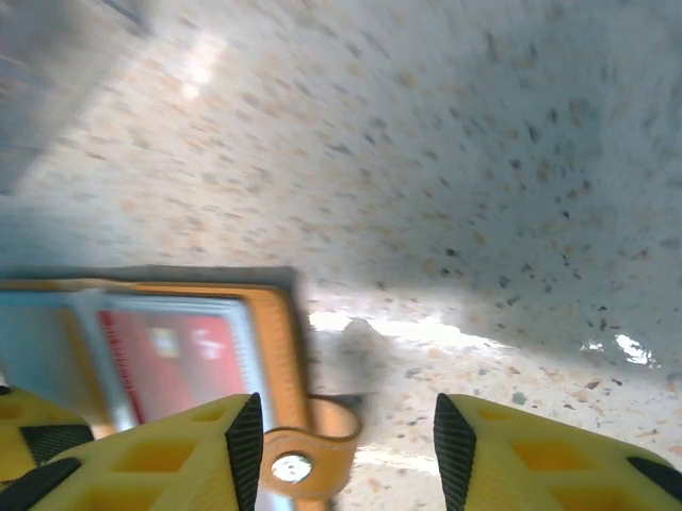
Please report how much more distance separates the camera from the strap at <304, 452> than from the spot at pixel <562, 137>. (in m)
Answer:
~0.035 m
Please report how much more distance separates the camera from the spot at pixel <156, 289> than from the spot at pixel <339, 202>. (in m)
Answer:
~0.028 m
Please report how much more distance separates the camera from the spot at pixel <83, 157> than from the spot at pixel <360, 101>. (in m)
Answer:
~0.038 m
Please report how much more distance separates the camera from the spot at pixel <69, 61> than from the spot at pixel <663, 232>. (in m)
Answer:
~0.040 m
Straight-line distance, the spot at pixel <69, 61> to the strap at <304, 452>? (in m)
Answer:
~0.138 m
